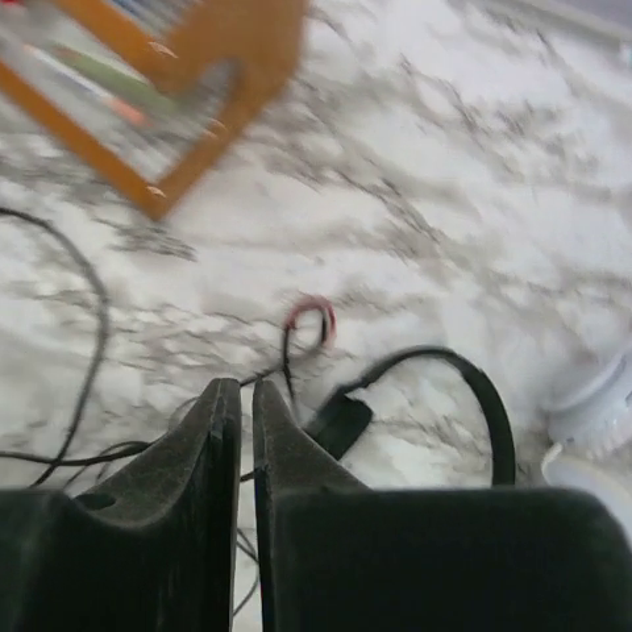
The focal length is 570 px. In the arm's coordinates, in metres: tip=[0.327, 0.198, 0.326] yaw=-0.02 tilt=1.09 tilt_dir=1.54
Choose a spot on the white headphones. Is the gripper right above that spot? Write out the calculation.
White headphones: pixel (602, 402)
Where the gripper would land: (255, 428)
Error right in the image ≈ 0.243 m
Error up in the image ≈ 0.014 m
Image right, in the arm's axes = (cos(yaw), sin(yaw)) = (cos(-0.02), sin(-0.02)) = (1.000, -0.020)
Image up, in the arm's axes = (-sin(yaw), cos(yaw)) = (0.020, 1.000)
Move = error right · image right + error up · image up = 0.243 · (1.000, -0.020) + 0.014 · (0.020, 1.000) = (0.243, 0.009) m
Target = tip + move = (0.327, 0.198) + (0.243, 0.009) = (0.570, 0.207) m
Distance to move = √(0.243² + 0.009²) = 0.243 m
Lined up (within 0.02 m)? 0.243 ≥ 0.02, so no
